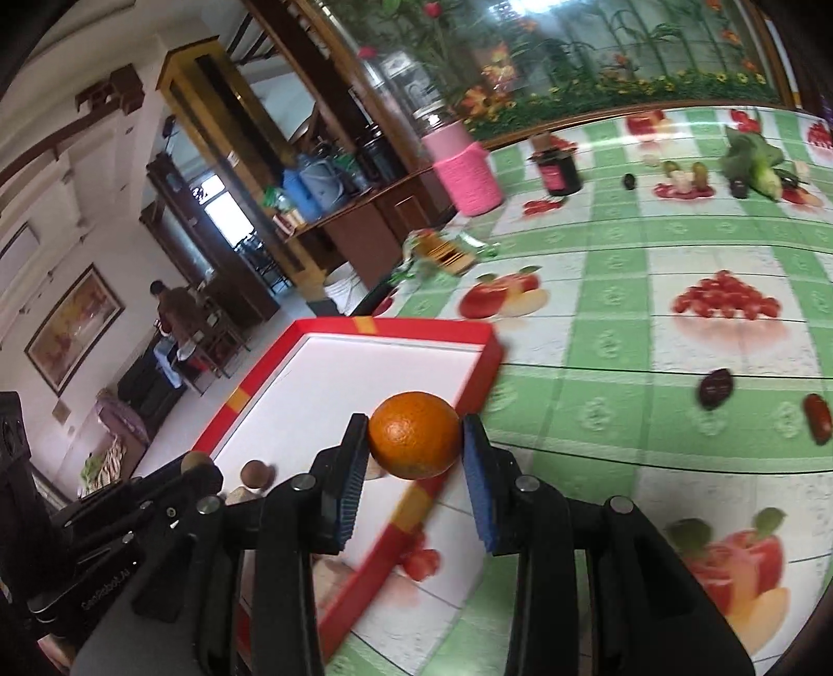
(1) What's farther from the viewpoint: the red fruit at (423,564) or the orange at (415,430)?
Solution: red fruit
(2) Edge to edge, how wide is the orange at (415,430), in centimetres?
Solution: 3.2
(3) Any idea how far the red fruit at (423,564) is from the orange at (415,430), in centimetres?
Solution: 9.5
